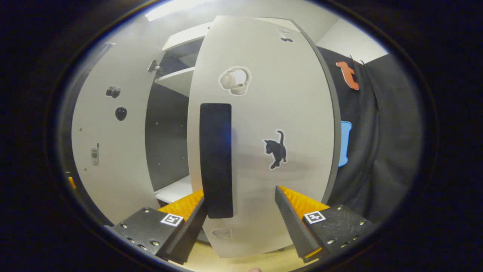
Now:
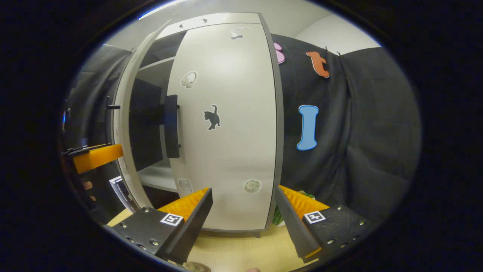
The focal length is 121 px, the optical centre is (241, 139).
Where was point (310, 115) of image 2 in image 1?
[344, 131]
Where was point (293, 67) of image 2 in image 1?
hidden
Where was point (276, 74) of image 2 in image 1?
[335, 97]
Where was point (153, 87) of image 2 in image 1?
[181, 96]
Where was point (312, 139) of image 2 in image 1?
[344, 155]
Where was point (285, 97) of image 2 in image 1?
hidden
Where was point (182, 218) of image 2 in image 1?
on the gripper
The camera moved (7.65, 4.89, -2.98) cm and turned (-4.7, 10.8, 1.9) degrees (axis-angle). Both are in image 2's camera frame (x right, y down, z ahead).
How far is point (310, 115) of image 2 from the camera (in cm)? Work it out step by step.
Match in image 1: (344, 131)
Lens distortion: too large to triangulate
Estimated depth ~ 64.8 cm
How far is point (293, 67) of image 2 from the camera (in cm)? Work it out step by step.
Match in image 1: hidden, so can't triangulate
Estimated depth ~ 58.4 cm
